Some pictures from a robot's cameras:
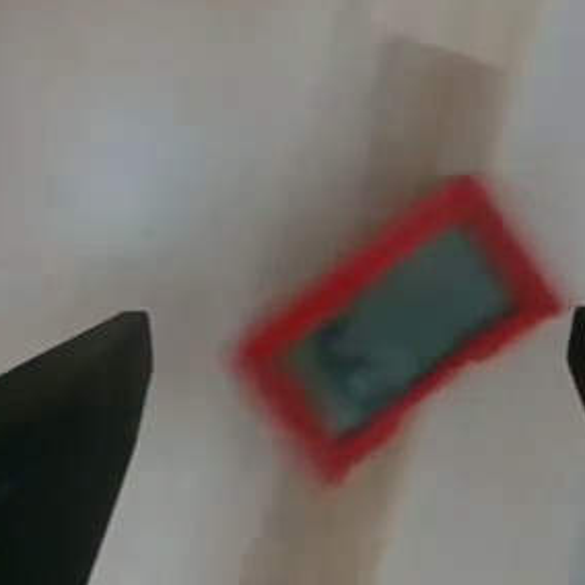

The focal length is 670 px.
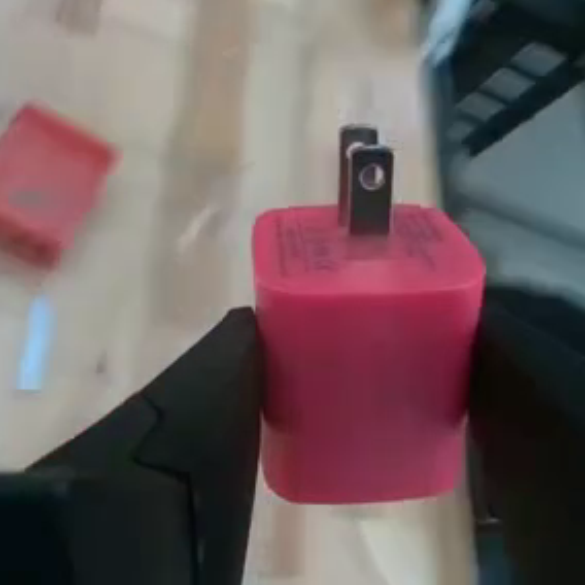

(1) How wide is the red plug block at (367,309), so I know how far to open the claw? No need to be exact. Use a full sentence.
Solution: The width of the red plug block at (367,309) is 32 mm.
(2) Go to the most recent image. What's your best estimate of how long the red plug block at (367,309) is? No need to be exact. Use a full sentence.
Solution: The length of the red plug block at (367,309) is about 59 mm.
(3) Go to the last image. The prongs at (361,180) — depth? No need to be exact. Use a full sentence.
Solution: The distance between the lens and the prongs at (361,180) is 103 mm.
